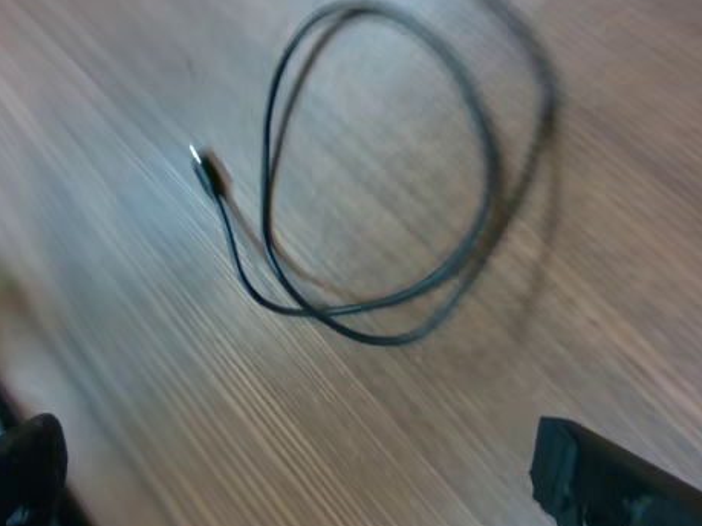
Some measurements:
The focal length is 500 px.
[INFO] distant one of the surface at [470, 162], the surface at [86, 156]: the surface at [86, 156]
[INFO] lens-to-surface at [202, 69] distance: 0.233 m
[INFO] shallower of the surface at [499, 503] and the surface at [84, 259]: the surface at [499, 503]
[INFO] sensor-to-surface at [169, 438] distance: 0.289 m
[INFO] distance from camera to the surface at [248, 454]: 0.261 m
